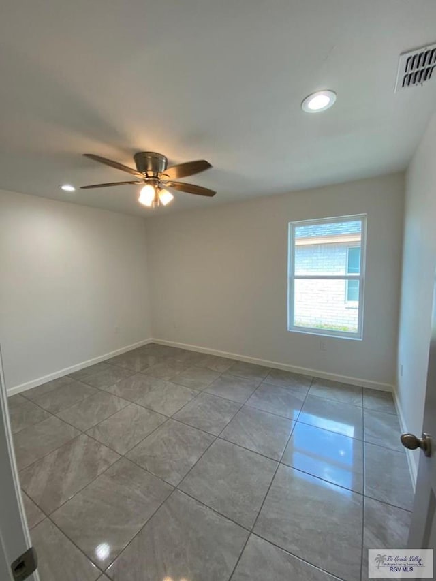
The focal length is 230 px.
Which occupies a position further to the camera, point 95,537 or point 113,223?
point 113,223

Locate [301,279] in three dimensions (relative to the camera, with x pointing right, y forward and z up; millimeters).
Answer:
(1161, 3268, 152)

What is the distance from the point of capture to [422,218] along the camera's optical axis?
1766 millimetres

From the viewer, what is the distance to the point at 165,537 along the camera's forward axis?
134 centimetres

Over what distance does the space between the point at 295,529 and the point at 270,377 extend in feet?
6.10

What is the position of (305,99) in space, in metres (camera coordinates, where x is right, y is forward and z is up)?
(0.50, 1.35, 1.10)

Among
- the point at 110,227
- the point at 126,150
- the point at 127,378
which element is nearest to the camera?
the point at 126,150

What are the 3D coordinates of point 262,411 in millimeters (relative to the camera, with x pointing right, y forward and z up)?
(468, 2467, -1273)

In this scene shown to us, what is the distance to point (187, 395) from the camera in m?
2.81

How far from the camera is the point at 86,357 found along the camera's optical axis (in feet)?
12.1

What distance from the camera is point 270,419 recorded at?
7.67ft

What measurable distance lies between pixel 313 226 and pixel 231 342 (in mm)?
2136

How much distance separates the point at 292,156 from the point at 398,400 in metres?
2.64

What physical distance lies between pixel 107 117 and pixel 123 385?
2879 mm

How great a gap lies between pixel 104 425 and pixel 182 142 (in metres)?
2.65

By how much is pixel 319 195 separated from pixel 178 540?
342cm

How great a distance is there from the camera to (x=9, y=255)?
2.84m

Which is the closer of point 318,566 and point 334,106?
point 318,566

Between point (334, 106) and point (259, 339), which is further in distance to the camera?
point (259, 339)

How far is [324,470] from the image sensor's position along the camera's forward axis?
5.80ft

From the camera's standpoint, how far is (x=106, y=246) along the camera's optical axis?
3.91 metres

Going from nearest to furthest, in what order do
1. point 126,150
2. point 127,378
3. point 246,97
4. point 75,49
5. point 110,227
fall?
point 75,49, point 246,97, point 126,150, point 127,378, point 110,227

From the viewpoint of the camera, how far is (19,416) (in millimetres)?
2480
